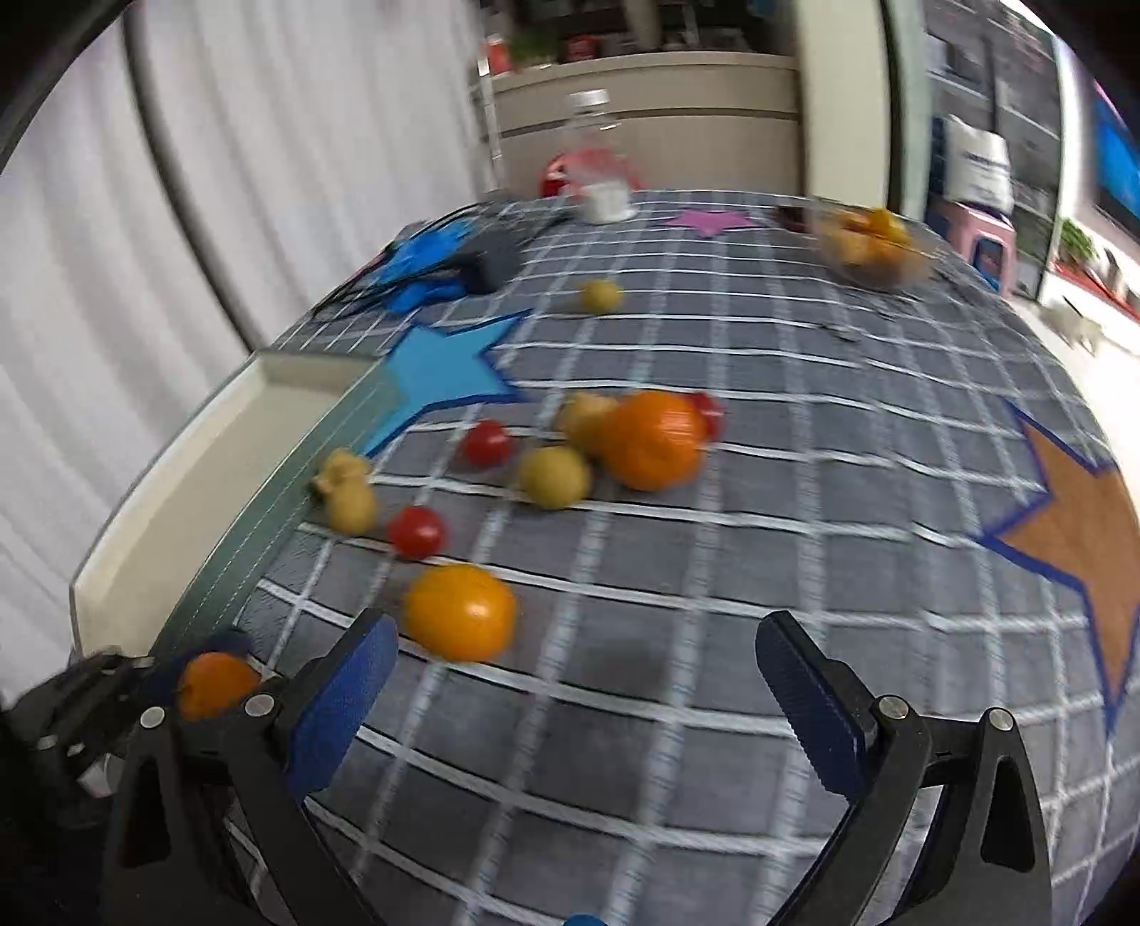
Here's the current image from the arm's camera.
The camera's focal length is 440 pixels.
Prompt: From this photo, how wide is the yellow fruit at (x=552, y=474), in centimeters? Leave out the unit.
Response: 2.7

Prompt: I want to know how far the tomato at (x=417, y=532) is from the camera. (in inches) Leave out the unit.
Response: 6.1

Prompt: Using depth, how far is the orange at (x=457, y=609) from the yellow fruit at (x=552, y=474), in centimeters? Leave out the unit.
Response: 6.3

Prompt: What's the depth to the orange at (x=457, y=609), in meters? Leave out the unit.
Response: 0.121

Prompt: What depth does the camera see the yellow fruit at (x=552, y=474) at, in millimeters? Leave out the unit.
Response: 161

